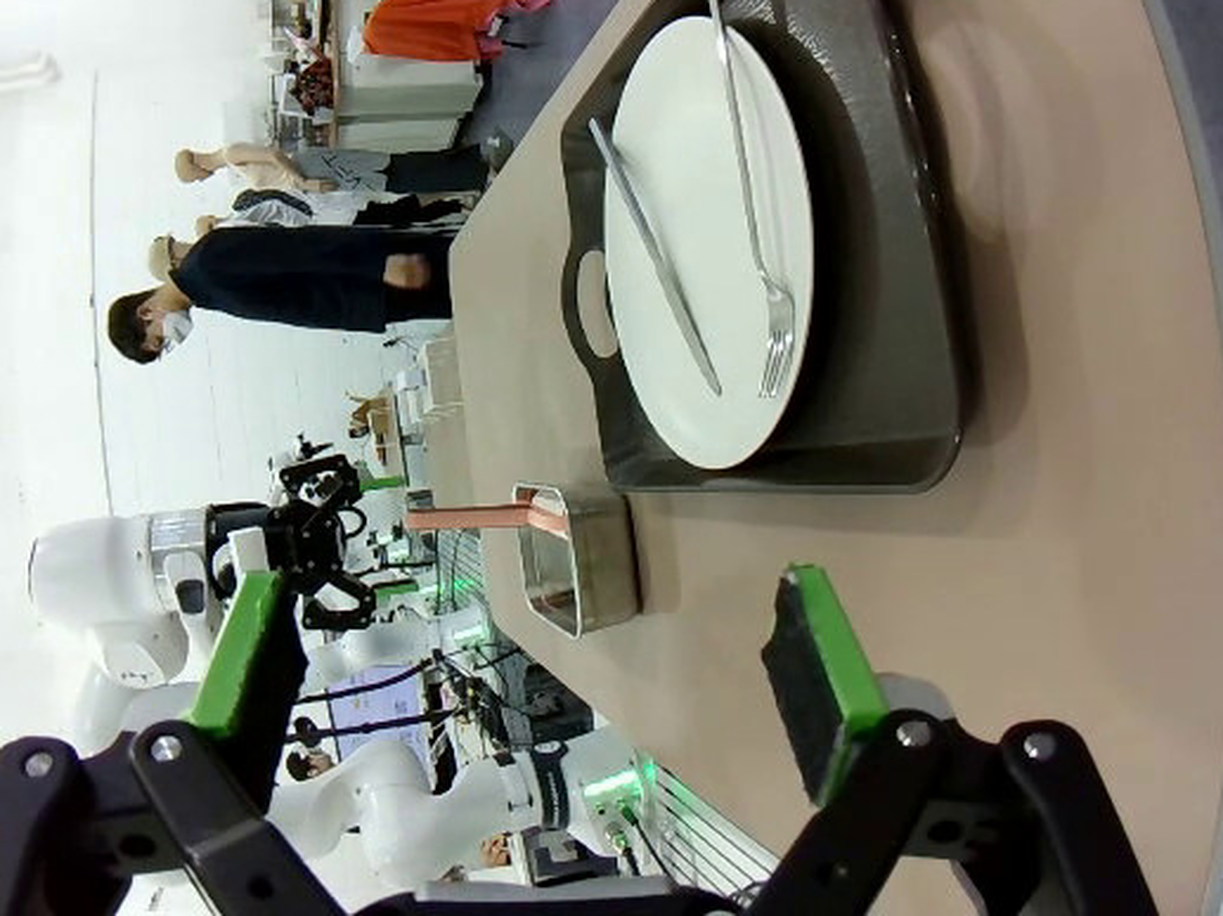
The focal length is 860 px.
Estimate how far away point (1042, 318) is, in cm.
27.6
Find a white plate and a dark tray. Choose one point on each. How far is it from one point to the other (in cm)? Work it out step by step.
White plate: at (673, 133), depth ≈ 51.1 cm
Dark tray: at (871, 420), depth ≈ 37.6 cm
Gap across the image ≈ 18.3 cm
Depth gap = 51.1 − 37.6 = 13.5 cm
Distance = √(gap across the image² + depth gap²) = √(18.3² + 13.5²) = 22.7 cm
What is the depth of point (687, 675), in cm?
60.1
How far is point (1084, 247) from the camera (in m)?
0.252
